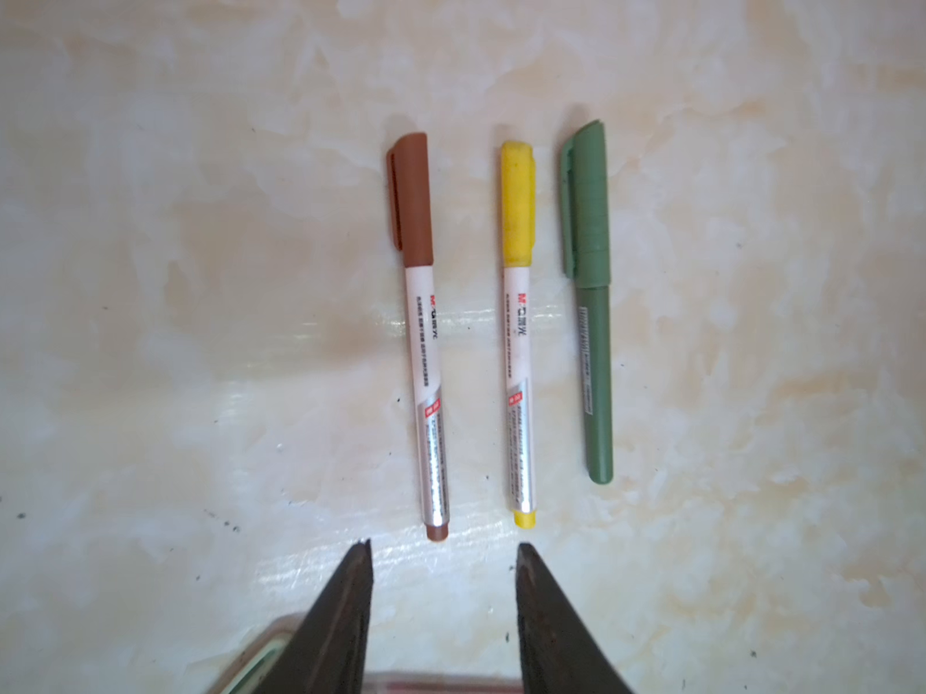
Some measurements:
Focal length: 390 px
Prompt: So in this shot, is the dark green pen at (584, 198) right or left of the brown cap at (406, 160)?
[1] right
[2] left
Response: [1]

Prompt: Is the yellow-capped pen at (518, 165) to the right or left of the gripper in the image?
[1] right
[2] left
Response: [1]

